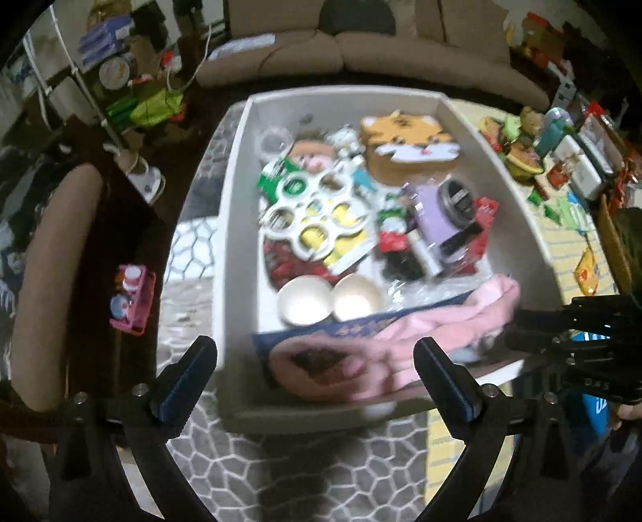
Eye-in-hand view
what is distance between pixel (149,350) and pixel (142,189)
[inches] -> Just about 27.5in.
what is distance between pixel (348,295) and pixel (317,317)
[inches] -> Just about 1.5in.
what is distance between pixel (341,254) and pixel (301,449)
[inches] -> Just about 8.4in.
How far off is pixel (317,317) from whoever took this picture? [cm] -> I'd say 20.4cm.
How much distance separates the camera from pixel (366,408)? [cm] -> I'd say 13.1cm.
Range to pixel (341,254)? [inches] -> Maybe 10.3in.
